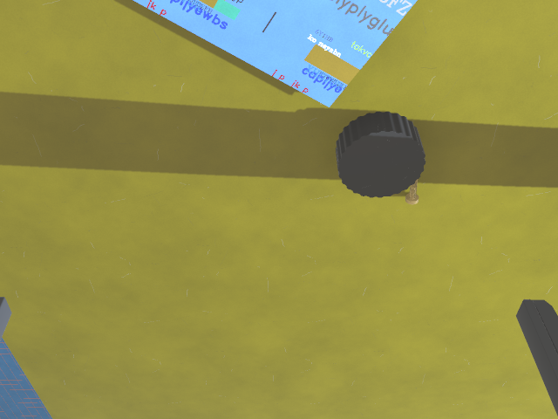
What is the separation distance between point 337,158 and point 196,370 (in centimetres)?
33.0

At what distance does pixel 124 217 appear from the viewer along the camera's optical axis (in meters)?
0.455

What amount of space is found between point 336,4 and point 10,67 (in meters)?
0.210

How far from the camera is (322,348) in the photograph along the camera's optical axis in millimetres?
583

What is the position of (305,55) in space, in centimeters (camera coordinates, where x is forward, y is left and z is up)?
(34.4, -1.6, 9.2)

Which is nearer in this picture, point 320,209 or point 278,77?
point 278,77

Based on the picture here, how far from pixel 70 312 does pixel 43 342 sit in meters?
0.066

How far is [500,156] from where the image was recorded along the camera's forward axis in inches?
16.27

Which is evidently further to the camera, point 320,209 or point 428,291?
point 428,291

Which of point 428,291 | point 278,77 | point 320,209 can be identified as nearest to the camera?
point 278,77

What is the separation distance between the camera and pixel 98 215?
1.487 ft

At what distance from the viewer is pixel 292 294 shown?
20.58 inches

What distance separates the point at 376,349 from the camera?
58.3cm

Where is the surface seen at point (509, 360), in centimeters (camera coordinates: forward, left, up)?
(59.5, -23.3, -15.2)

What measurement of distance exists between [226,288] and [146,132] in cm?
17.9

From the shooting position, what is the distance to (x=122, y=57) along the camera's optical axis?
0.357m

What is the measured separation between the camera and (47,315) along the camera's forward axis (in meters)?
0.547
